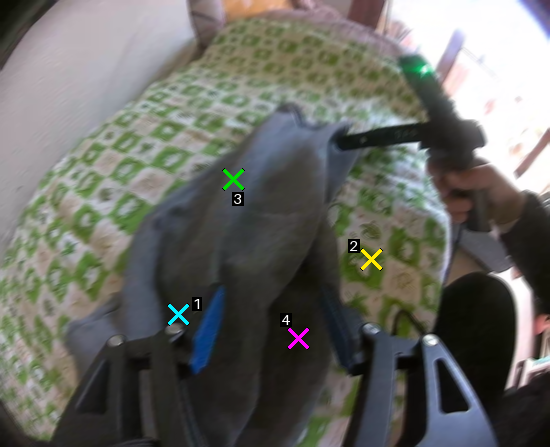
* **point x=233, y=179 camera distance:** 6.7 inches
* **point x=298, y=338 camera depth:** 5.1 inches
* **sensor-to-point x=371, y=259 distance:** 7.1 inches
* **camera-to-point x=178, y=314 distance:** 5.0 inches
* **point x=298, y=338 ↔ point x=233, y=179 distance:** 5.2 inches
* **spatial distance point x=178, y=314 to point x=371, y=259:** 6.5 inches
